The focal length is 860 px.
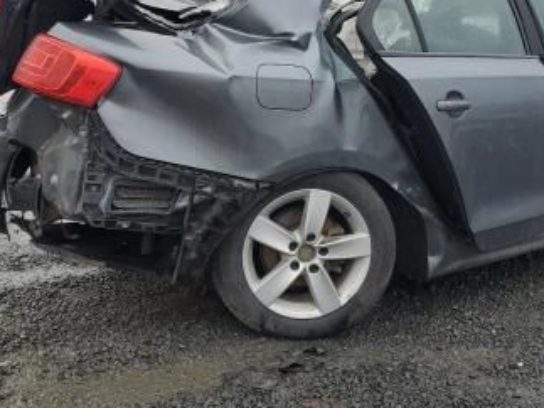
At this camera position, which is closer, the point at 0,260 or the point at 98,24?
the point at 98,24

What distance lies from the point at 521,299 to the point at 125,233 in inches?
76.4

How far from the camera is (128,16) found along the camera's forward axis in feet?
11.1

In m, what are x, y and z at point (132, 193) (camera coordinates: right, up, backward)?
(-0.50, 0.04, -3.07)

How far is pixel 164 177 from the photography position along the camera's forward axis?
3067 mm

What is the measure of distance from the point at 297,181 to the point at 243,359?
71 cm

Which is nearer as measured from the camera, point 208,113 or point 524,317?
point 208,113

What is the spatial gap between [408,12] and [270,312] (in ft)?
4.59

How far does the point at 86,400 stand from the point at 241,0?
1.59 m

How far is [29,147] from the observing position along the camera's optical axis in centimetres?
335

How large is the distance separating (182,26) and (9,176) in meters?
0.98

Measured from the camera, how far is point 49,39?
3.20 m

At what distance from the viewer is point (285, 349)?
11.2 ft

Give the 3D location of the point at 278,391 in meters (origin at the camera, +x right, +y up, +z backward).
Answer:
(0.02, -0.67, -3.08)

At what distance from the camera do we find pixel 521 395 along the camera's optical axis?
3.17m

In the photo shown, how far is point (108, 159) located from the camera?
3032 millimetres

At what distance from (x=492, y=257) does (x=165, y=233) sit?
1.55 meters

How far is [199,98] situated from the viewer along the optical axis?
3.09 metres

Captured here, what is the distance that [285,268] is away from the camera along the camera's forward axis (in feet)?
11.1

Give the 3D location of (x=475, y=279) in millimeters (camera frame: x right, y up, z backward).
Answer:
(1012, -372, -4312)
